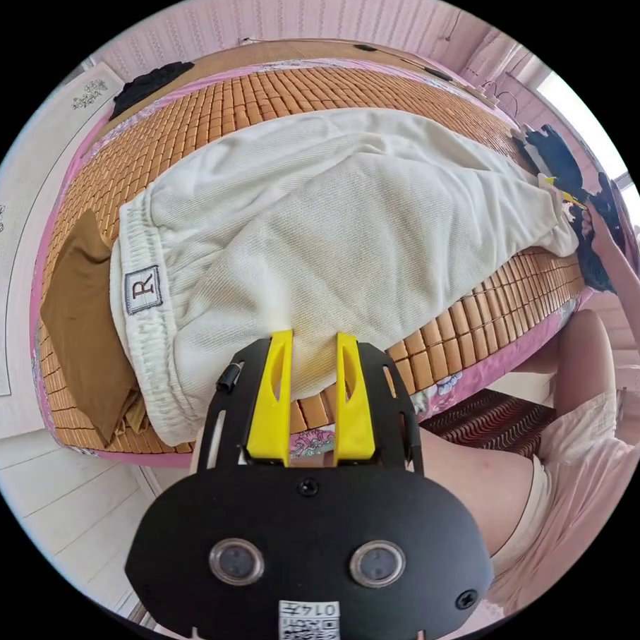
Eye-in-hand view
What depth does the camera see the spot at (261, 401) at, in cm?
7.5

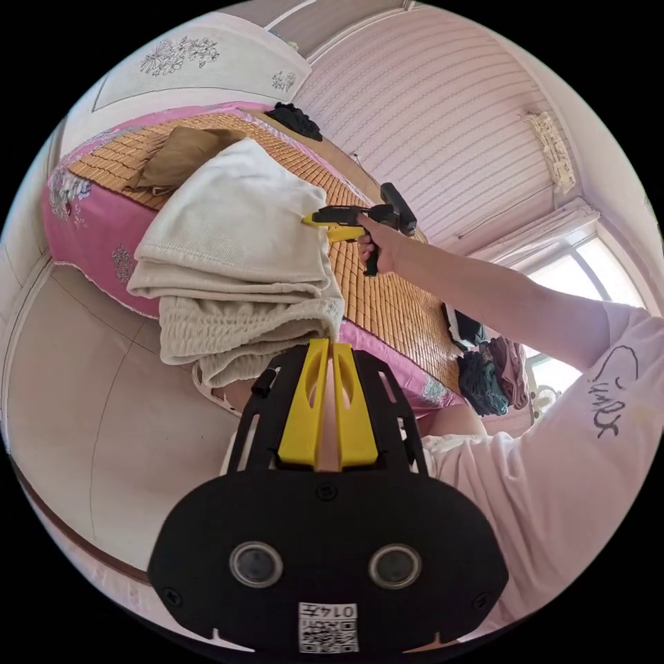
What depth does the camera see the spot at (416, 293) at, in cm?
82.1

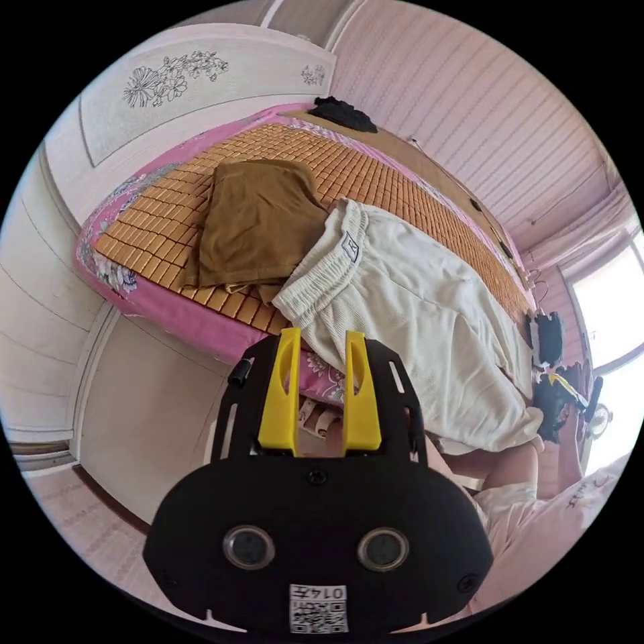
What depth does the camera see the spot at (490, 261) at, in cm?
69.0

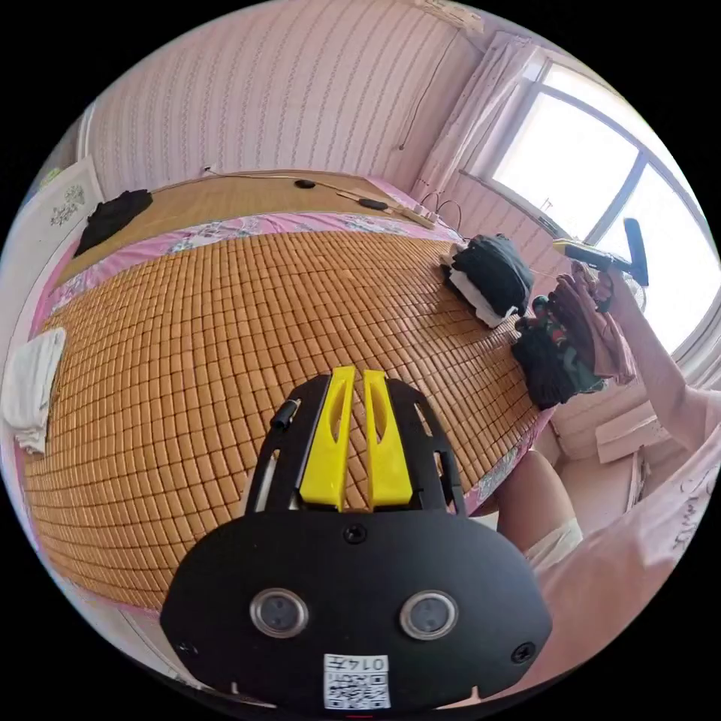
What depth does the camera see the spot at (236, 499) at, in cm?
21.8

